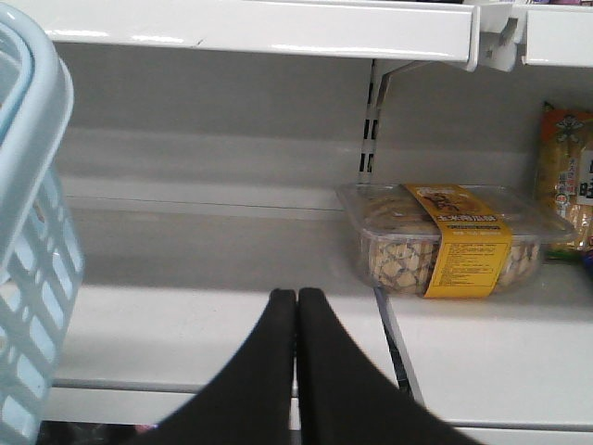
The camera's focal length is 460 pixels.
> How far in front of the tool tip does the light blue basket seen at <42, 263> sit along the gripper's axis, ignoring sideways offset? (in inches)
3.6 inches.
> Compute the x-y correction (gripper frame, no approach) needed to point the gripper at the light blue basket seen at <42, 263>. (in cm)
Left by 12.0 centimeters / down by 3.0 centimeters.
